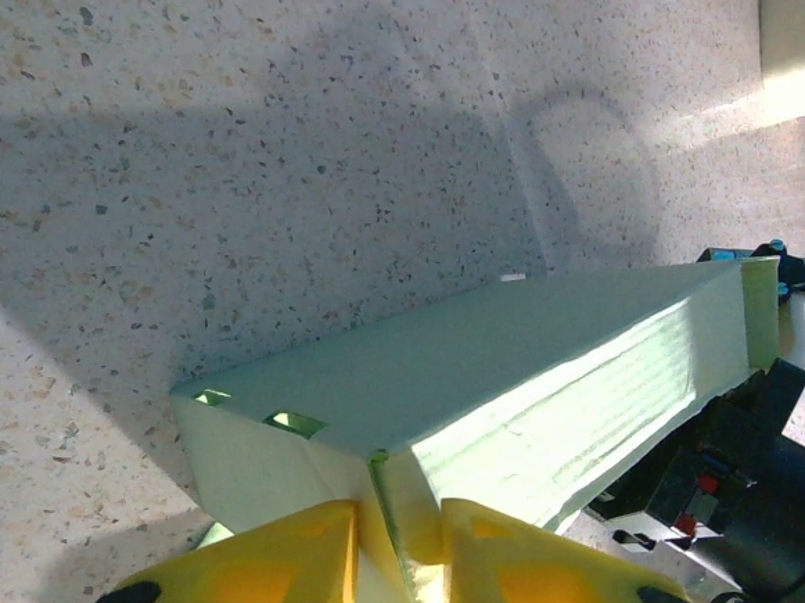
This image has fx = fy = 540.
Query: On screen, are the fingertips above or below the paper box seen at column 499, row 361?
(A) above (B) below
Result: B
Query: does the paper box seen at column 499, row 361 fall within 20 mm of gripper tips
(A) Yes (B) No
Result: B
